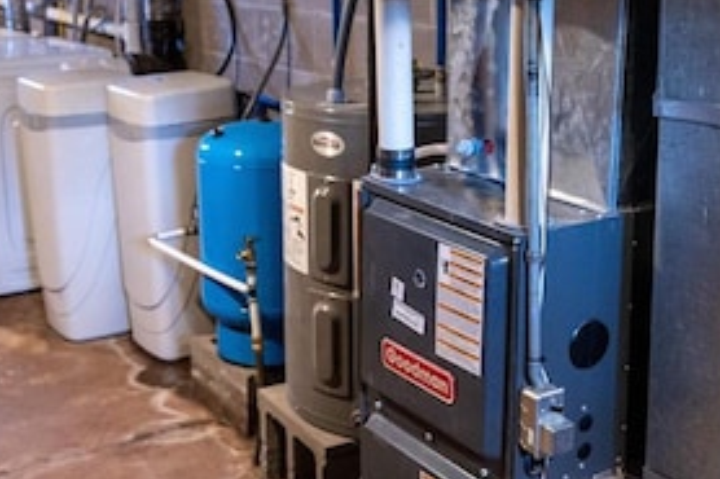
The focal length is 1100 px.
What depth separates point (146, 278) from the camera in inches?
143

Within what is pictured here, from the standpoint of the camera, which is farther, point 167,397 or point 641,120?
point 167,397

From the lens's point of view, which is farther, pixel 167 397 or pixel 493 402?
pixel 167 397

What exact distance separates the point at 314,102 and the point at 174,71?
1.58 meters

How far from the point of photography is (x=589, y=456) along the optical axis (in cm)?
168

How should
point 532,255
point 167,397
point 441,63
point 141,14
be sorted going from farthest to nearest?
point 141,14 → point 167,397 → point 441,63 → point 532,255

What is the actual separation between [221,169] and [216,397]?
0.71 metres

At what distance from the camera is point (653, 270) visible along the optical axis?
1.59 meters

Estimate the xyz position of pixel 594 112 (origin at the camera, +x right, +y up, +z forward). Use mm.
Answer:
(334, 181, 1556)

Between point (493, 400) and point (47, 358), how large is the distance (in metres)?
2.54

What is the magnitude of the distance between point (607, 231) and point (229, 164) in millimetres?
1644

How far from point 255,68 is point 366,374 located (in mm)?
2146

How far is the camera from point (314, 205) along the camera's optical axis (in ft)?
8.06

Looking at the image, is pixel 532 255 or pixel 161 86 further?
pixel 161 86

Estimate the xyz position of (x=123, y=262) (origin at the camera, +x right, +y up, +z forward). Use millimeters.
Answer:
(-818, -79, 3804)

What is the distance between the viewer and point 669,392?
1.61m

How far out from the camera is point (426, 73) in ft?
8.31

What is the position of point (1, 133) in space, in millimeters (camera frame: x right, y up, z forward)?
(-1326, 394, 4070)

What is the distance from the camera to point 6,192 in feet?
13.7

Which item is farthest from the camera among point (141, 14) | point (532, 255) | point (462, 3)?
point (141, 14)

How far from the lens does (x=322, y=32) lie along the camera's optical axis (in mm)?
3349

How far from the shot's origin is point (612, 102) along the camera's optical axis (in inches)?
60.3

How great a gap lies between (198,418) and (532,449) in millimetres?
1932
